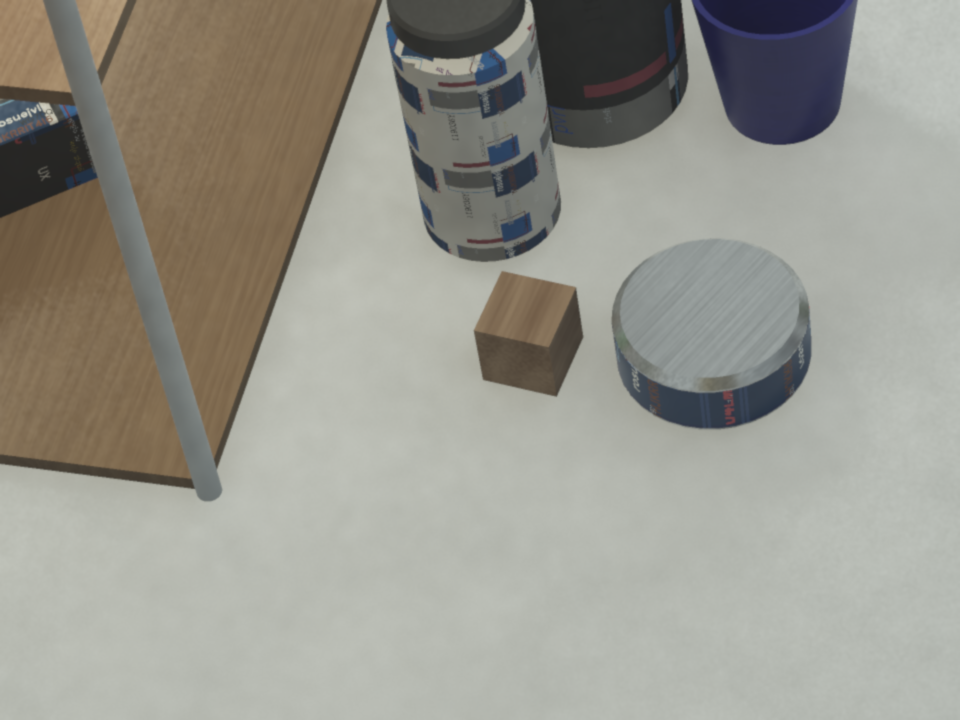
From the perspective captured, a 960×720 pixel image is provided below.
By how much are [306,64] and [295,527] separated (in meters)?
0.267

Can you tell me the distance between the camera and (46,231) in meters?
1.520

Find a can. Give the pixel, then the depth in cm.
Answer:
[712,333], 140.1 cm

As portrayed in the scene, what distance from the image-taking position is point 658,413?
1.413 m

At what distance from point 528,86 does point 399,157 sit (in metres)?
0.137

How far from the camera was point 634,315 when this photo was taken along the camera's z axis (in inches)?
55.61

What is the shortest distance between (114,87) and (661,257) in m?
0.303

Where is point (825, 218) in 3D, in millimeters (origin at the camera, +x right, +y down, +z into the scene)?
(155, -64, 1480)

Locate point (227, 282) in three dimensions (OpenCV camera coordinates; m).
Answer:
(-0.114, -0.035, 1.488)

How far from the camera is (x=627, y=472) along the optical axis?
4.608ft

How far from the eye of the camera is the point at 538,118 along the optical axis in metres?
1.432

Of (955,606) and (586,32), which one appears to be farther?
(586,32)

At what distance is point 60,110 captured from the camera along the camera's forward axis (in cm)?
150.4

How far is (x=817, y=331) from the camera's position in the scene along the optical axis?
144.0cm

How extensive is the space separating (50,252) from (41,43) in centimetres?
27.4

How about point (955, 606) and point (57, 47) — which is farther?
point (955, 606)

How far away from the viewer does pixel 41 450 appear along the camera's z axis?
4.723 ft
